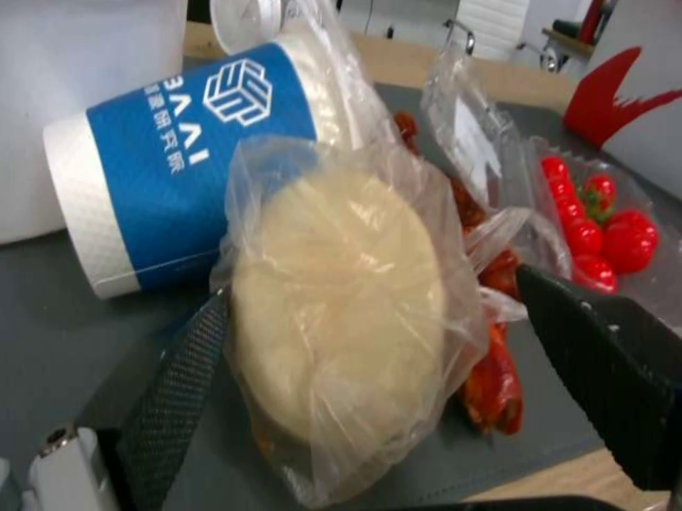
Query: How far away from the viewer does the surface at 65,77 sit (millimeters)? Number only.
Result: 139
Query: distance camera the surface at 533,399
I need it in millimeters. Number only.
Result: 167
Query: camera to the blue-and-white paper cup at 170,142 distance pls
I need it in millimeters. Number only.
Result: 135
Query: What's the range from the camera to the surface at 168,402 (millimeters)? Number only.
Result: 82
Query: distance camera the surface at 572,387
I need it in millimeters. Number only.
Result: 93
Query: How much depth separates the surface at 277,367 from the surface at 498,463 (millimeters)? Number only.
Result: 32
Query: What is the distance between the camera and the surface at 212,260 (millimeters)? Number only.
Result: 155
